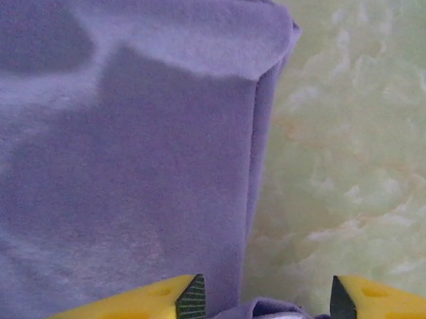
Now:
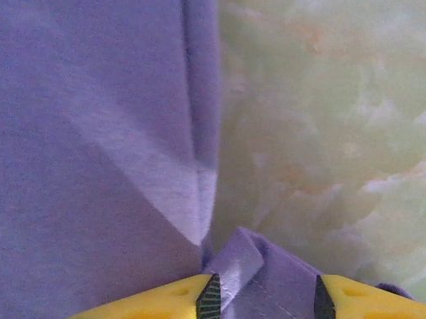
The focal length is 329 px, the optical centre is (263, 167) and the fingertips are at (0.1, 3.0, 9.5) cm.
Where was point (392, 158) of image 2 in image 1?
[328, 217]
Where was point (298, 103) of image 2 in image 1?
[273, 174]
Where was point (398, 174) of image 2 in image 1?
[330, 229]
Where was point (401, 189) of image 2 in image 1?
[331, 239]
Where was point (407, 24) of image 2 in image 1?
[347, 131]
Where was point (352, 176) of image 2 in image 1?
[301, 228]
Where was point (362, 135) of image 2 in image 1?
[311, 200]
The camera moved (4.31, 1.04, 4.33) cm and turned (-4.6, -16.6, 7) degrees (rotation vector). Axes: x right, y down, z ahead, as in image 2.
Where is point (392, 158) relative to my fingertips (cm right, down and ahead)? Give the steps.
In image 1: (328, 217)
Lens distortion: small
Without the rotation = (328, 217) rotated by (4.6, 16.6, -7) degrees = (440, 179)
Parallax in x = 440 - 392 = 48 px
Pixels from centre = 440 - 263 = 177 px
Depth = (focal length · move right - pixels from centre · move ahead) / parallax = (329 · 4.31 - 177 · 4.33) / 48 = (1417.99 - 766.41) / 48 = 651.58 / 48 = 13.6 cm
Right of the camera = (x - centre x) · depth / focal length = (392 - 263) · 13.6 / 329 = 5.3 cm
Down from the camera = (y - centre y) · depth / focal length = (158 - 167) · 13.6 / 329 = -0.4 cm
From the fingertips = (right, down, depth) - fingertips = (5.3, -0.4, 13.6) - (0.1, 3.0, 9.5) = (5.2, -3.4, 4.1) cm
If I closed now, would that point be between the fingertips? no
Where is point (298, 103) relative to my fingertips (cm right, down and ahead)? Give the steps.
In image 1: (273, 174)
Lens distortion: small
Without the rotation = (273, 174) rotated by (4.6, 16.6, -7) degrees = (371, 140)
Parallax in x = 371 - 298 = 73 px
Pixels from centre = 371 - 263 = 108 px
Depth = (focal length · move right - pixels from centre · move ahead) / parallax = (329 · 4.31 - 108 · 4.33) / 73 = (1417.99 - 467.64) / 73 = 950.35 / 73 = 13.0 cm
Right of the camera = (x - centre x) · depth / focal length = (298 - 263) · 13.0 / 329 = 1.4 cm
Down from the camera = (y - centre y) · depth / focal length = (103 - 167) · 13.0 / 329 = -2.5 cm
From the fingertips = (right, down, depth) - fingertips = (1.4, -2.5, 13.0) - (0.1, 3.0, 9.5) = (1.3, -5.5, 3.5) cm
If I closed now, would that point be between the fingertips? no
